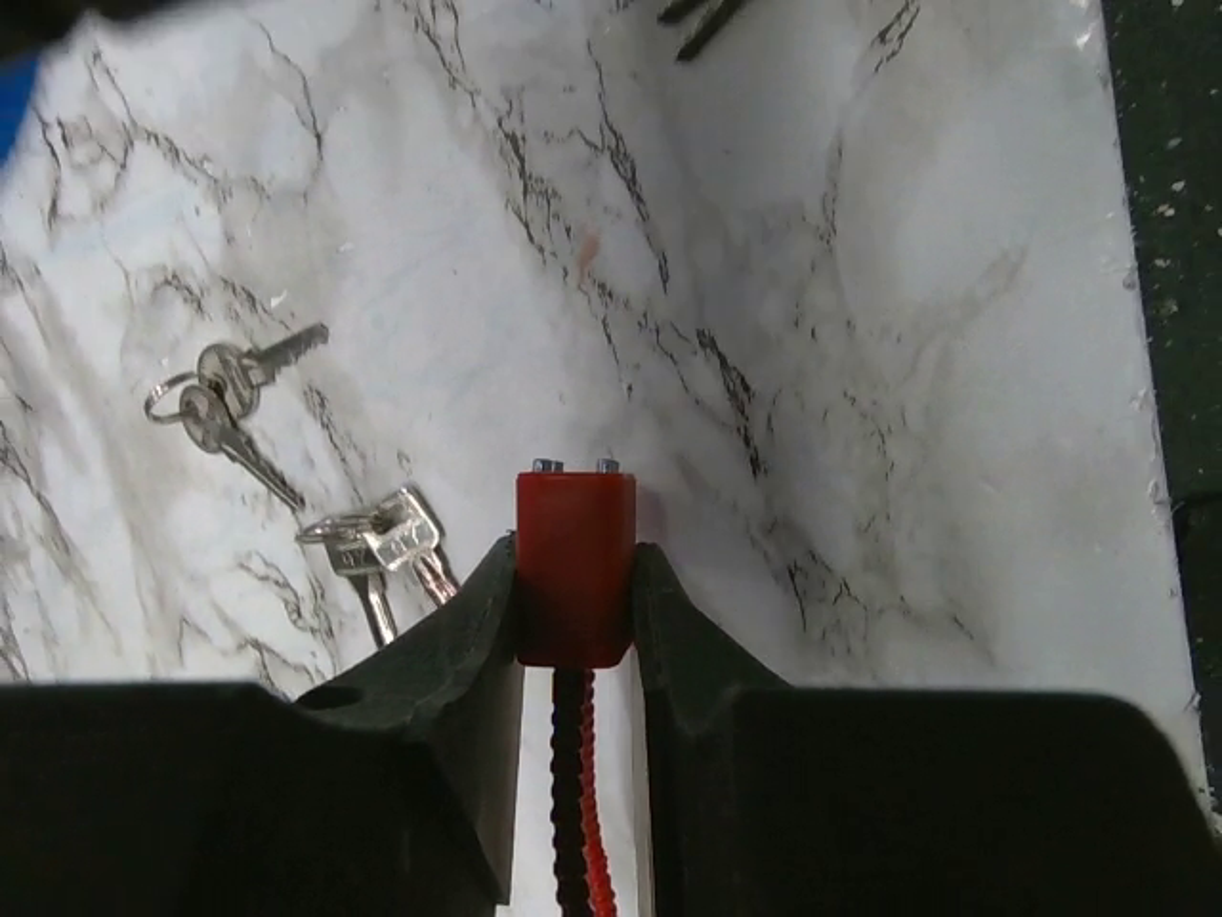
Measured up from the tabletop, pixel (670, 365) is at 0.0 inches.
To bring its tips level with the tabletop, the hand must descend 0.6 inches.
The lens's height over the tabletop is 5.6 inches.
